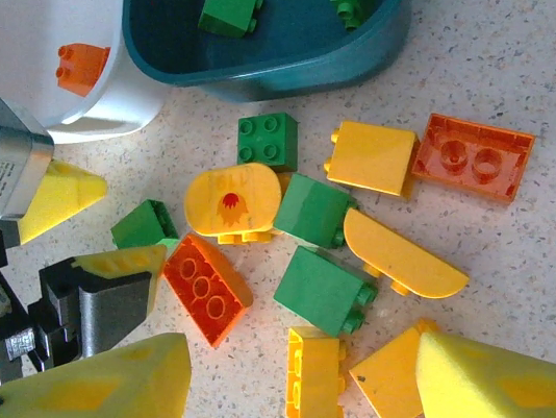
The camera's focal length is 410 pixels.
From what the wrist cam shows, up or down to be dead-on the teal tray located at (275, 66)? Up
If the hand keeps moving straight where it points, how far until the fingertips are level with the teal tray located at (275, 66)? Approx. 12.8 centimeters
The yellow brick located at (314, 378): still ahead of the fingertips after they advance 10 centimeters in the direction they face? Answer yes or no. No
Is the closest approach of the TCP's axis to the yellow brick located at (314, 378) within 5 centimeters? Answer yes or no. No
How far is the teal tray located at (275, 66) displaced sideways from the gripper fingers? 1.2 centimeters to the left
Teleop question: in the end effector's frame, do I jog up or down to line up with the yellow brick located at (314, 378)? Down
